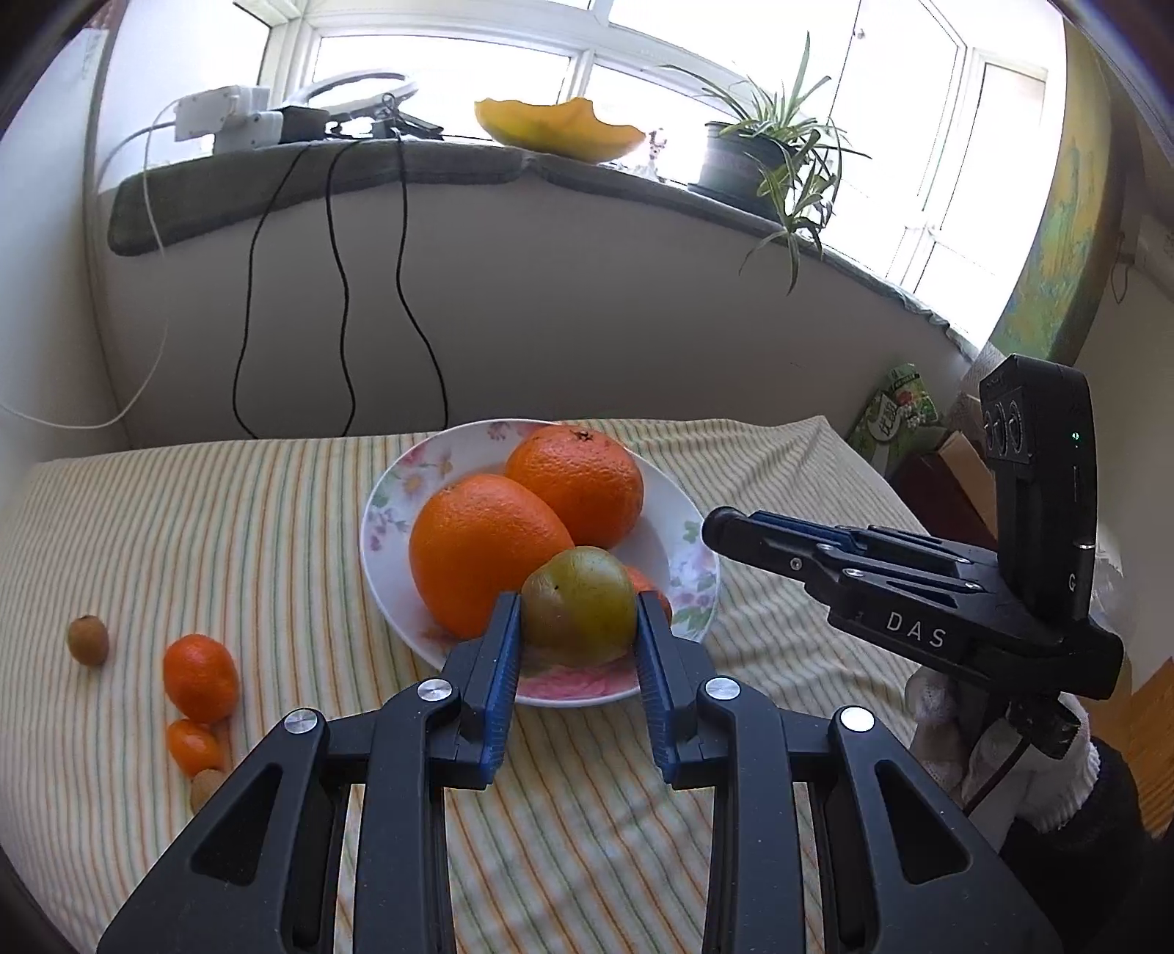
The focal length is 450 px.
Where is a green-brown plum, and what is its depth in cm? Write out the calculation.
Pixel: (580, 606)
Endpoints: (577, 547), (581, 668)
Size in pixels = √((581 − 577)² + (668 − 547)²) = 121 px
Actual size ≈ 3.0 cm
Distance from the camera = focal length × actual size ÷ size in pixels = 450 × 3.0 ÷ 121 = 11.2 cm
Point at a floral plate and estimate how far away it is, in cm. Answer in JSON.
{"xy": [676, 514], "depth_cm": 25.0}
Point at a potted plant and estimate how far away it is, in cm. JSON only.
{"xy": [764, 155], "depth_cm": 37.3}
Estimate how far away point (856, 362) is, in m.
0.65
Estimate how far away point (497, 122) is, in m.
0.33
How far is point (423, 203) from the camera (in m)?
0.32
